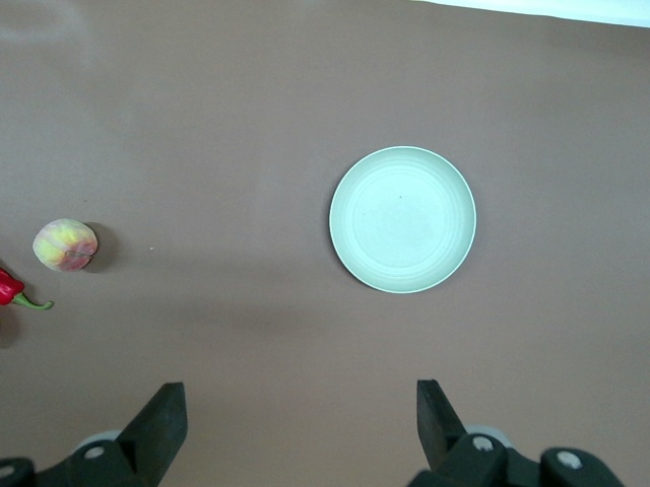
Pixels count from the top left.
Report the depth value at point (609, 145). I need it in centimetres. Approximately 61.7 cm.
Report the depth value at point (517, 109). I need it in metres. It's 0.613 m away.
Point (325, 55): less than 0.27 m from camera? no
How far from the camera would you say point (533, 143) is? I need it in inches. Looks like 24.3 in.
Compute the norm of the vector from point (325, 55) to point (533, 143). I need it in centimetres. roughly 35.5 cm
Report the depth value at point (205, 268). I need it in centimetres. 62.3 cm from the camera.
